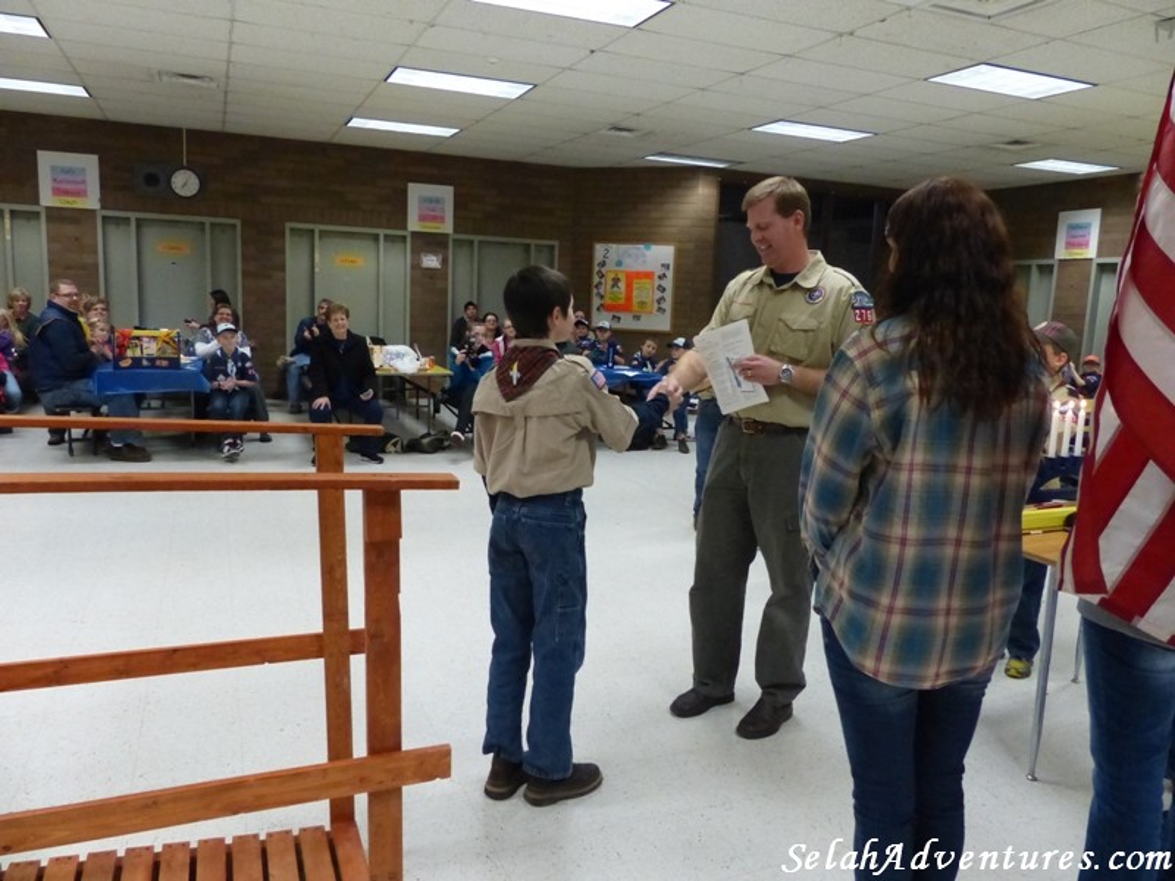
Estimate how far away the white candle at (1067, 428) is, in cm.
271.7
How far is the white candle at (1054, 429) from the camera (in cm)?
278.1
